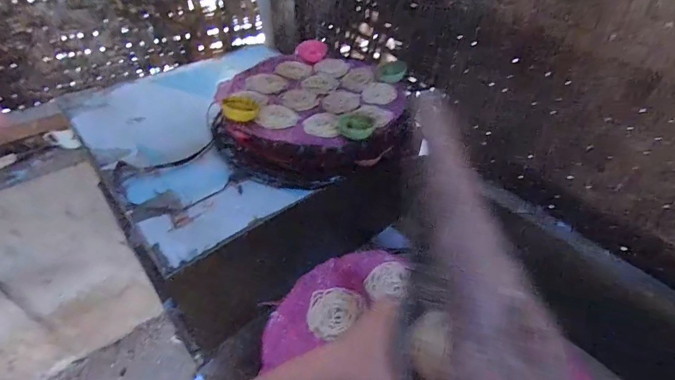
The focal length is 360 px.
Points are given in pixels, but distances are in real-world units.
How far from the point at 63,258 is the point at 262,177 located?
88.8 cm

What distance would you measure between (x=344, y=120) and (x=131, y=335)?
1305mm

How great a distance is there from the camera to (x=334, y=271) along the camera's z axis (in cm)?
49.8

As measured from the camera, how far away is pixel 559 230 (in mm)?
745

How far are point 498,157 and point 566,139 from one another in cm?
15.0

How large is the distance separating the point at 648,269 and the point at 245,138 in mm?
749

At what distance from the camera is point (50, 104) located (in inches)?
37.02

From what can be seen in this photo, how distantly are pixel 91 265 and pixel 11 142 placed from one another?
1.463 ft

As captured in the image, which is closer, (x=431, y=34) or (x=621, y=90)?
(x=621, y=90)

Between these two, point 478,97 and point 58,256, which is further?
point 58,256

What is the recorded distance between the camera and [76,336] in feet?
4.186

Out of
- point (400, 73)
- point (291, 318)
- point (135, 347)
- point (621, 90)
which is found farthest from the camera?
point (135, 347)

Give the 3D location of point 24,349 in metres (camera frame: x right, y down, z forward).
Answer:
(-1.021, 0.521, 1.175)

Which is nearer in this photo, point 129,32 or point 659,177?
point 659,177

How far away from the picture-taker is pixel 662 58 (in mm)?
515

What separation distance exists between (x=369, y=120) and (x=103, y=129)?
20.10 inches

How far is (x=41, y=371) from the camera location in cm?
124.1

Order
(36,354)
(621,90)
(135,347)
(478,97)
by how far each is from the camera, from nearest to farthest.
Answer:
(621,90), (478,97), (36,354), (135,347)

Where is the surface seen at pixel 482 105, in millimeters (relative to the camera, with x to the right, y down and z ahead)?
(320, -186, 794)

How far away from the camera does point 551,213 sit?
750 millimetres

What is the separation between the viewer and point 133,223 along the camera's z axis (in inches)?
20.58

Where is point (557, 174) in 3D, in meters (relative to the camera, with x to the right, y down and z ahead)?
(0.437, -0.031, 0.714)

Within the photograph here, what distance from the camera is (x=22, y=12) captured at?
82.7cm
